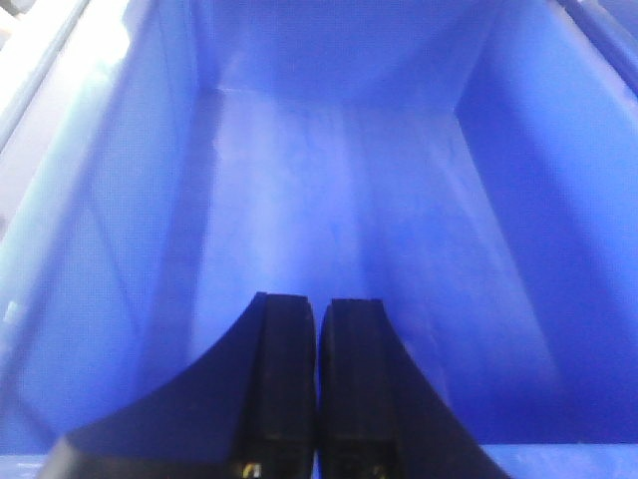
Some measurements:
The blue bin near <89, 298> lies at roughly 0.246 m from the camera.
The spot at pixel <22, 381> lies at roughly 0.181 m from the camera.
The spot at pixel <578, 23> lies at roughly 0.406 m from the camera.
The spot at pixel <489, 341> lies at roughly 0.389 m from the camera.
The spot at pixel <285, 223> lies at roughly 0.441 m from the camera.
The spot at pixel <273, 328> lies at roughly 0.098 m from the camera.
